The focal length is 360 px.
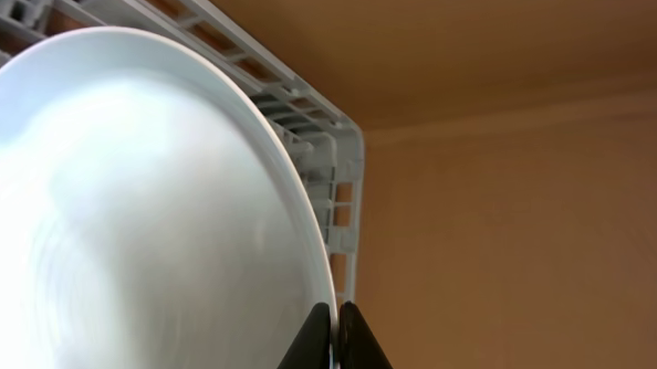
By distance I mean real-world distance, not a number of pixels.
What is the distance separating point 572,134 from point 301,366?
1.658 ft

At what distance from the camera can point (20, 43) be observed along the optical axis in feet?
0.787

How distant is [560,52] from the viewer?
0.369 m

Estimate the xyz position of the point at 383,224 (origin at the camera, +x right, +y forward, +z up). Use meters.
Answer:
(0.084, 0.552, -0.062)

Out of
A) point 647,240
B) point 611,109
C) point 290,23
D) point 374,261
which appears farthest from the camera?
point 374,261

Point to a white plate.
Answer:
(138, 211)

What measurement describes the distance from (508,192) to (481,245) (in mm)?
79

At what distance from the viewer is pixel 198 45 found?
30.7 cm

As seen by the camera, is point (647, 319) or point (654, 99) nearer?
point (647, 319)

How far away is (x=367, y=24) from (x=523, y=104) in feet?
0.838

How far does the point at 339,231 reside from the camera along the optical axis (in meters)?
0.465

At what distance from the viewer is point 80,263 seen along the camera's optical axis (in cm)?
15.1

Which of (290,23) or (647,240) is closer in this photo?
(290,23)

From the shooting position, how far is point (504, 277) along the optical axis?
45.1 centimetres

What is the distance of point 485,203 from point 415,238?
4.24 inches

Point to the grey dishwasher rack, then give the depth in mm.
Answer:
(343, 189), 480 mm

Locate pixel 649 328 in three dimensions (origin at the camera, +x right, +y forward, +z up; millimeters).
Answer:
(339, 369, -153)

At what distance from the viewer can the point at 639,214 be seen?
39.4 cm

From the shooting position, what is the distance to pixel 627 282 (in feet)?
1.268
